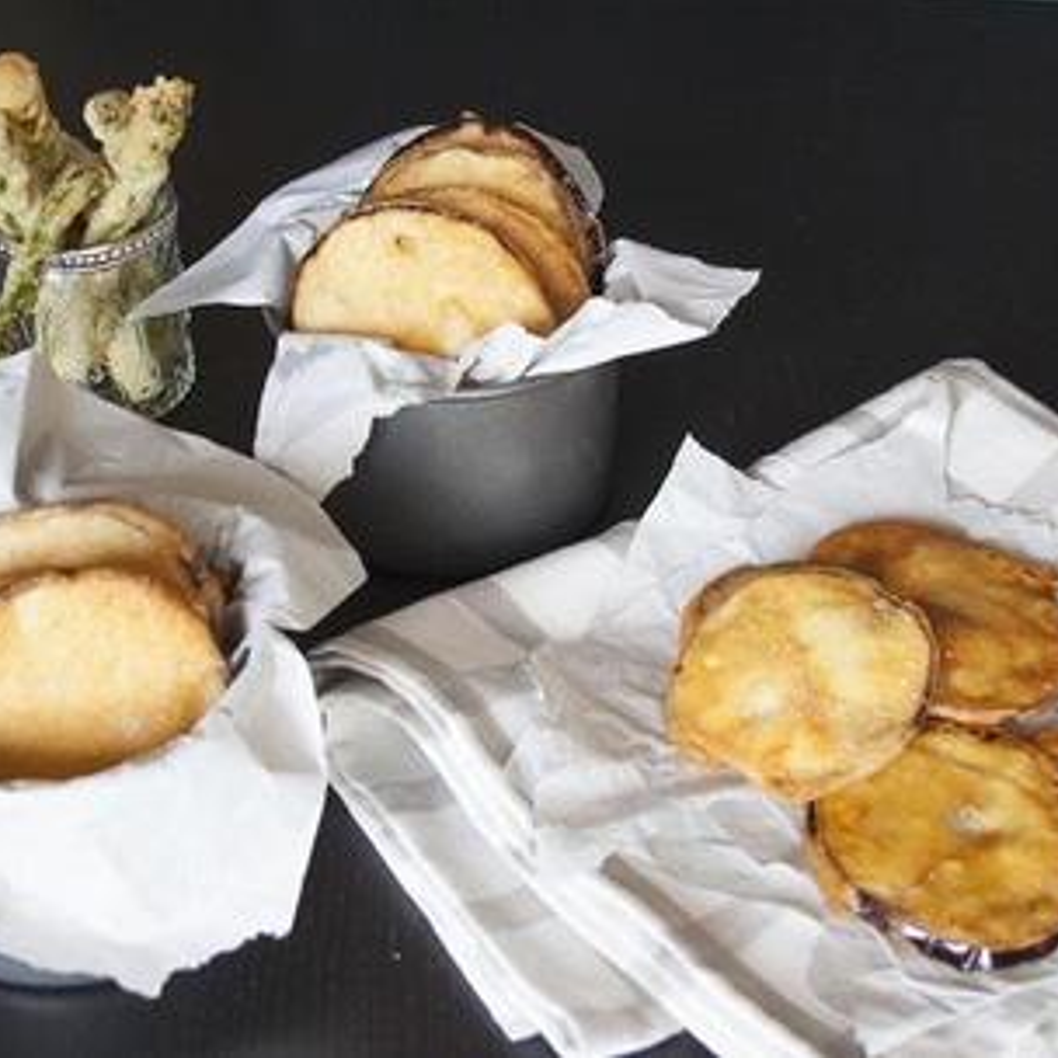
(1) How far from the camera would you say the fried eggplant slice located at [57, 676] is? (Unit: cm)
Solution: Estimated at 71.4 cm.
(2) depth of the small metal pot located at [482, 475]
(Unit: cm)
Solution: Roughly 83.3 cm from the viewpoint.
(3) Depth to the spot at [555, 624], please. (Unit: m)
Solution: 0.828 m or so.
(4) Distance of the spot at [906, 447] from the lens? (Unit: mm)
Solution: Roughly 879 mm from the viewpoint.
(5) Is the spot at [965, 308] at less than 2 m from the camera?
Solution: yes
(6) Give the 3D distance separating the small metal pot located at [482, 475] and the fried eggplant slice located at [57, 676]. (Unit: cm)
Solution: I get 17.0 cm.
